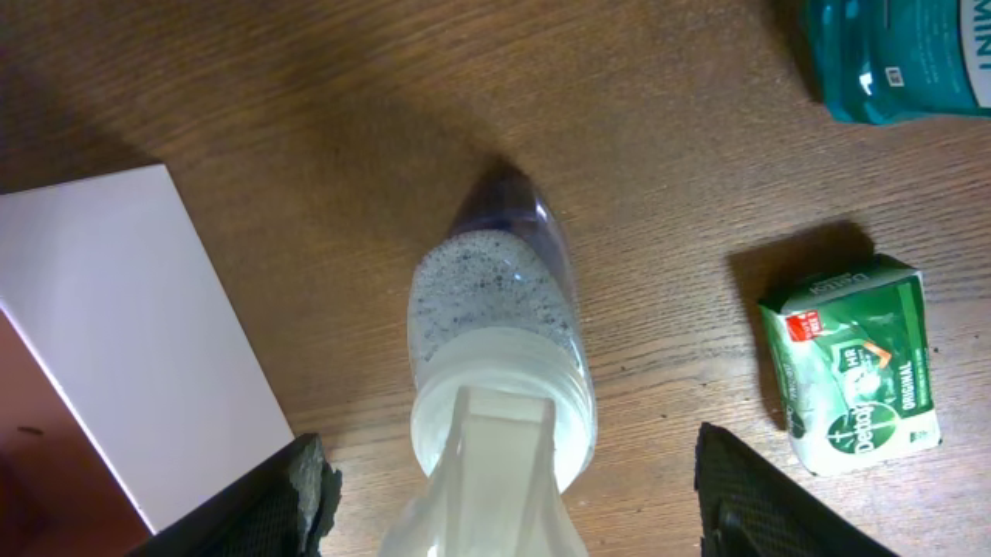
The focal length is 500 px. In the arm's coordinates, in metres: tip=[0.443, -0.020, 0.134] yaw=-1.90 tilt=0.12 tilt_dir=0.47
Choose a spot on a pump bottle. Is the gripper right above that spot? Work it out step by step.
Pump bottle: pixel (496, 310)
Spot straight below the gripper: (519, 249)
Gap right in the picture ≈ -0.002 m
Gap up in the picture ≈ 0.016 m, ignoring height (the point only appears below the landing spot because of the viewpoint)
Picture right, in the arm's axes = (cos(yaw), sin(yaw)) = (cos(-1.90), sin(-1.90)) = (-0.323, -0.946)
Picture up, in the arm's axes = (-sin(yaw), cos(yaw)) = (0.946, -0.323)
Move = gap right · picture right + gap up · picture up = -0.002 · (-0.323, -0.946) + 0.016 · (0.946, -0.323) = (0.016, -0.003) m
New position = tip + move = (0.443, -0.020) + (0.016, -0.003) = (0.459, -0.023) m
Length of the move = √(0.016² + (-0.003)²) = 0.016 m
Lined up (within 0.02 m)? 0.016 < 0.02, so yes
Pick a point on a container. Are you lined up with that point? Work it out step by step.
Container: pixel (126, 324)
Spot straight below the gripper: (519, 249)
Gap right in the picture ≈ -0.147 m
Gap up in the picture ≈ -0.018 m
Picture right, in the arm's axes = (cos(yaw), sin(yaw)) = (cos(-1.90), sin(-1.90)) = (-0.323, -0.946)
Picture up, in the arm's axes = (-sin(yaw), cos(yaw)) = (0.946, -0.323)
Move = gap right · picture right + gap up · picture up = -0.147 · (-0.323, -0.946) + (-0.018) · (0.946, -0.323) = (0.030, 0.145) m
New position = tip + move = (0.443, -0.020) + (0.030, 0.145) = (0.473, 0.125) m
Length of the move = √(0.030² + 0.145²) = 0.148 m
Lined up (within 0.02 m)? 0.148 ≥ 0.02, so no
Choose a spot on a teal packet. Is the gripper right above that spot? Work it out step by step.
Teal packet: pixel (908, 56)
Spot straight below the gripper: (519, 249)
Gap right in the picture ≈ 0.109 m
Gap up in the picture ≈ 0.076 m
Picture right, in the arm's axes = (cos(yaw), sin(yaw)) = (cos(-1.90), sin(-1.90)) = (-0.323, -0.946)
Picture up, in the arm's axes = (-sin(yaw), cos(yaw)) = (0.946, -0.323)
Move = gap right · picture right + gap up · picture up = 0.109 · (-0.323, -0.946) + 0.076 · (0.946, -0.323) = (0.037, -0.128) m
New position = tip + move = (0.443, -0.020) + (0.037, -0.128) = (0.480, -0.148) m
Length of the move = √(0.037² + (-0.128)²) = 0.133 m
Lined up (within 0.02 m)? 0.133 ≥ 0.02, so no
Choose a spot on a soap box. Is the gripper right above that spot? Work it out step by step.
Soap box: pixel (852, 364)
Spot straight below the gripper: (519, 249)
Gap right in the picture ≈ 0.134 m
Gap up in the picture ≈ -0.034 m
Picture right, in the arm's axes = (cos(yaw), sin(yaw)) = (cos(-1.90), sin(-1.90)) = (-0.323, -0.946)
Picture up, in the arm's axes = (-sin(yaw), cos(yaw)) = (0.946, -0.323)
Move = gap right · picture right + gap up · picture up = 0.134 · (-0.323, -0.946) + (-0.034) · (0.946, -0.323) = (-0.075, -0.116) m
New position = tip + move = (0.443, -0.020) + (-0.075, -0.116) = (0.368, -0.136) m
Length of the move = √((-0.075)² + (-0.116)²) = 0.138 m
Lined up (within 0.02 m)? 0.138 ≥ 0.02, so no
